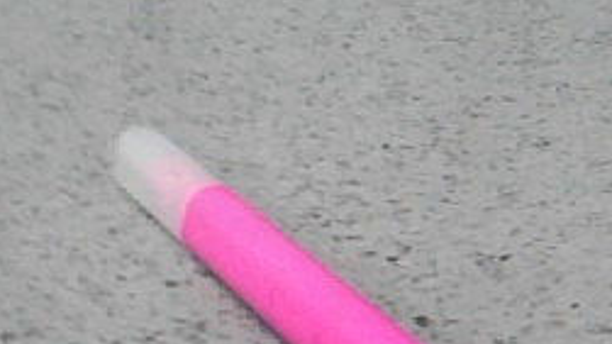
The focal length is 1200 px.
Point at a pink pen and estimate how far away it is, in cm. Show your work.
Location: (320, 315)
Edge pixels: (288, 340), (345, 279)
Apparent size = √((345 - 288)² + (340 - 279)²) = 83 px
Physical size ≈ 1.5 cm
Depth = focal length · physical size / apparent size = 1200 · 1.5 / 83 = 21.7 cm
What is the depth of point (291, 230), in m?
0.26
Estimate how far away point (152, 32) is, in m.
0.35
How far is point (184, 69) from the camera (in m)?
0.33
